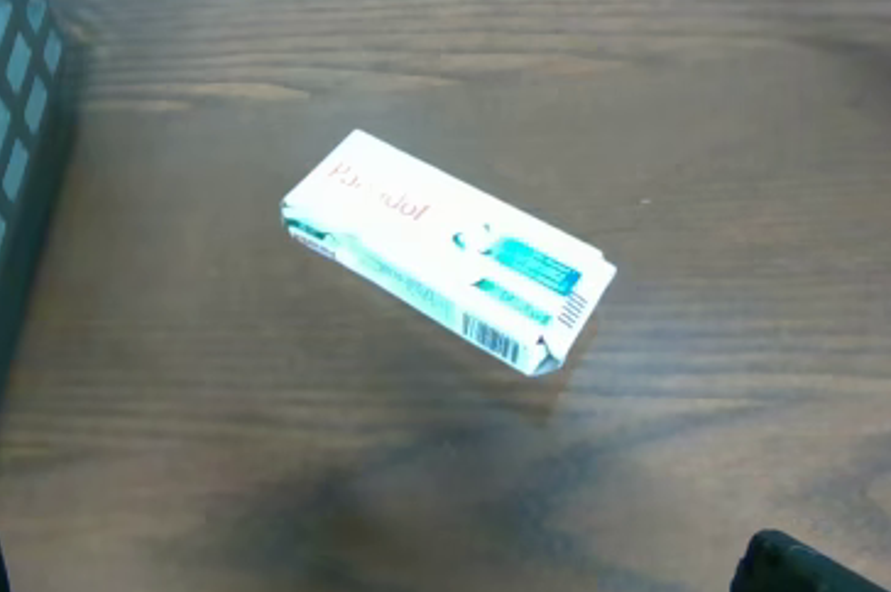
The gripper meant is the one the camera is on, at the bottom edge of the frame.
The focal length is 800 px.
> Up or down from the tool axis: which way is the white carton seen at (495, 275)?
Down
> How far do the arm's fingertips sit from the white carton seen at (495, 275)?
About 216 mm
